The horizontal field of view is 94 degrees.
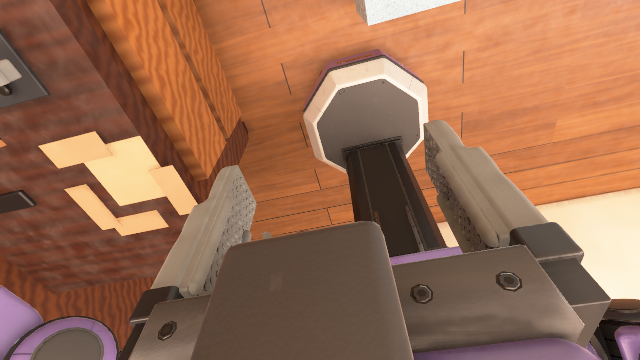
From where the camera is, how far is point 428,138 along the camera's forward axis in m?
0.139

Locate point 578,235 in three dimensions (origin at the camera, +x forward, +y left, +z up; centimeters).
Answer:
(153.8, -133.0, -28.6)

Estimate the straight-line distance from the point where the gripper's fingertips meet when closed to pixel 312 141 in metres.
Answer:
1.121

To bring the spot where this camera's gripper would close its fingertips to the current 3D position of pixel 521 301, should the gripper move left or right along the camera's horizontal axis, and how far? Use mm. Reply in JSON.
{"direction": "right", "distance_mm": 33}

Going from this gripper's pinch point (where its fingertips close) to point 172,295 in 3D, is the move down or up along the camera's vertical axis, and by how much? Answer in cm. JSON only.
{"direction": "down", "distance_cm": 4.3}

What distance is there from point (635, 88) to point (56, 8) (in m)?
2.049

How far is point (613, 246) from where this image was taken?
1.447 m

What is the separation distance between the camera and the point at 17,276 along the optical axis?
934 mm

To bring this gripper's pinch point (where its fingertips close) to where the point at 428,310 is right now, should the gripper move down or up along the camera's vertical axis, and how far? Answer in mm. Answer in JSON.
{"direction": "down", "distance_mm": 34}

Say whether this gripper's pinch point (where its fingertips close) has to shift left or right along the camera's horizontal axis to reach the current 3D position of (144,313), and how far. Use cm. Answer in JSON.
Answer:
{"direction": "left", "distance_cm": 5.9}

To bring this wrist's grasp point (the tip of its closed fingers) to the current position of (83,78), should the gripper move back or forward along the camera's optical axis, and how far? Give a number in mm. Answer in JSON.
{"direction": "forward", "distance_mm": 403}

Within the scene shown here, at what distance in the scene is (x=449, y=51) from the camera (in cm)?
125.2

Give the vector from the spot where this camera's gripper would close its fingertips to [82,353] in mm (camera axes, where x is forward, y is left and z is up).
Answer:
(137, 241, -178)

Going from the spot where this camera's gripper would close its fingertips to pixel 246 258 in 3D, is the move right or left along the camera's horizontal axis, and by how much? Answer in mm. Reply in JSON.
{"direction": "left", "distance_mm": 20}

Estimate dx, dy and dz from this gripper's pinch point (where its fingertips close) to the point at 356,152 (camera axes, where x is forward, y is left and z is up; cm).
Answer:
(104.5, -14.0, 10.4)

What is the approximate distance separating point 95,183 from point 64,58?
0.288 meters

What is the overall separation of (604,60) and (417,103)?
2.919 feet

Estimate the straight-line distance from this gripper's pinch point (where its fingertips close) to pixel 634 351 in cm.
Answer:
44.3

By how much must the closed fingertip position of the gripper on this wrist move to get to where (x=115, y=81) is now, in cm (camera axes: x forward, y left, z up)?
(43.5, 41.2, 18.9)

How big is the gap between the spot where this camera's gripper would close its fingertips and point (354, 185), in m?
0.890
